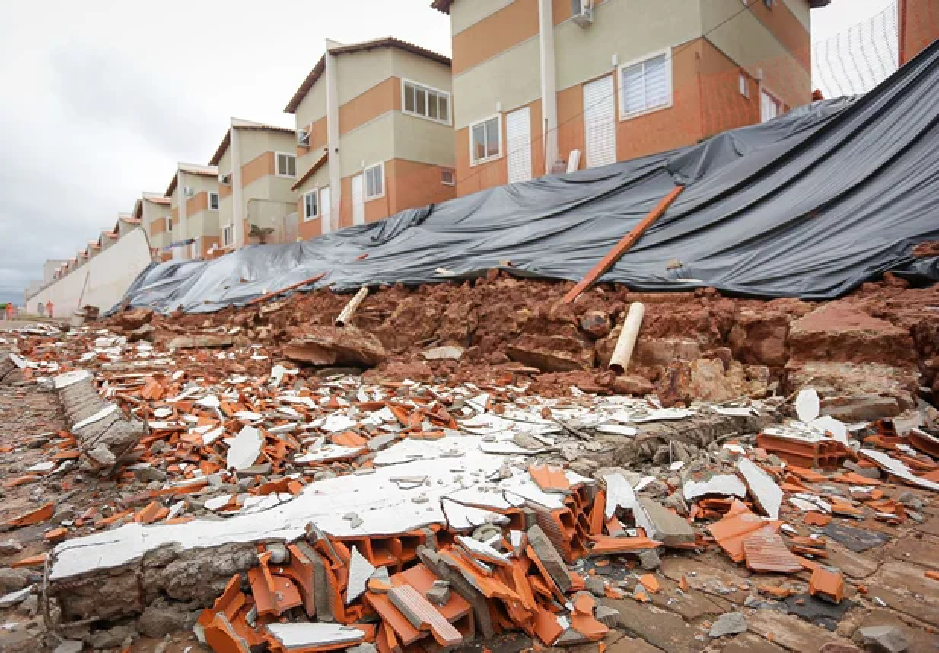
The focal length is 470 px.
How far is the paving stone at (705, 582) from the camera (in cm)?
216.2
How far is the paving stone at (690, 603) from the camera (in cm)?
197.7
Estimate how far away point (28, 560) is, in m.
2.17
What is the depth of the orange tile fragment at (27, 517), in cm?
261.3
